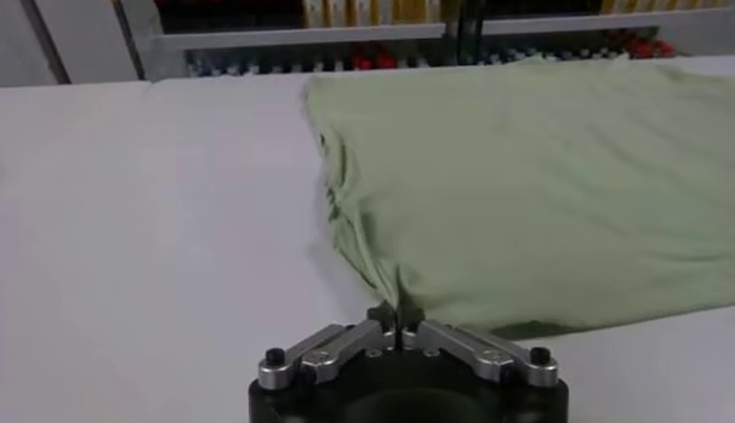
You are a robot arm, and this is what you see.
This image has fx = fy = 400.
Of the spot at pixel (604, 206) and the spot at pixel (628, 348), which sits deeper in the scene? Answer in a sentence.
Between the spot at pixel (604, 206) and the spot at pixel (628, 348), the object deeper in the scene is the spot at pixel (604, 206).

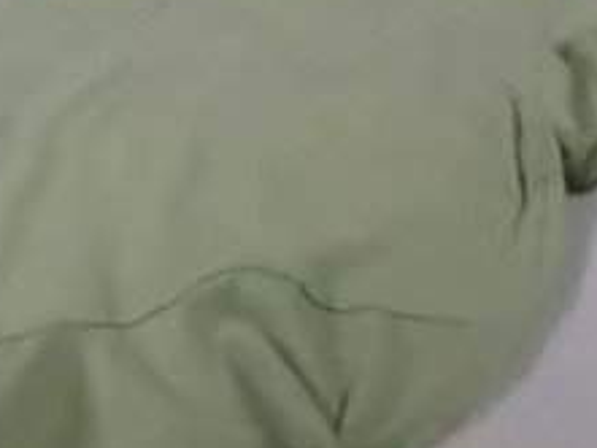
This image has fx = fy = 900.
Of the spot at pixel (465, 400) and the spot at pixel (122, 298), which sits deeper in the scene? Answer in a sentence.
Between the spot at pixel (465, 400) and the spot at pixel (122, 298), the object deeper in the scene is the spot at pixel (122, 298).

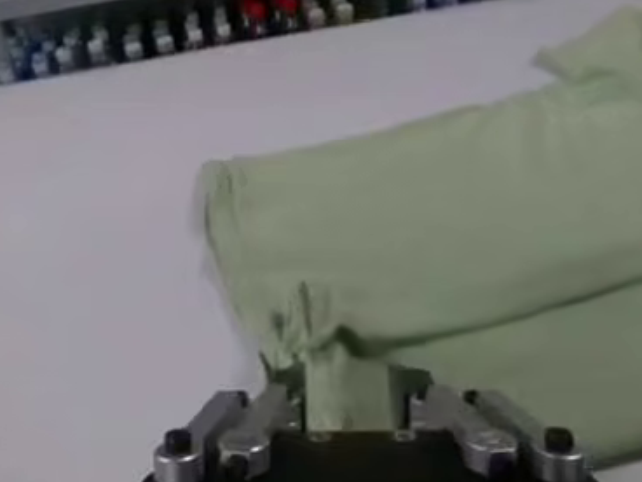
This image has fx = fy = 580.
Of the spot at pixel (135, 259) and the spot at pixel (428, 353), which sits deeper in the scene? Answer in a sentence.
Between the spot at pixel (135, 259) and the spot at pixel (428, 353), the object deeper in the scene is the spot at pixel (135, 259).

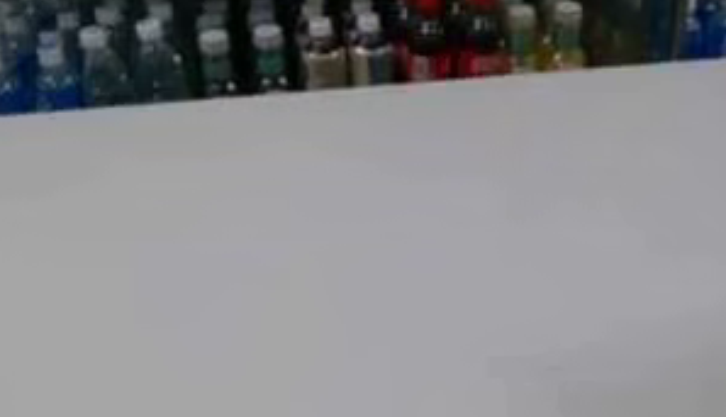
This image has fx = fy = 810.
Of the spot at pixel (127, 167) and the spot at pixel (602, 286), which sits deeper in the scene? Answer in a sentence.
Between the spot at pixel (127, 167) and the spot at pixel (602, 286), the object deeper in the scene is the spot at pixel (127, 167).

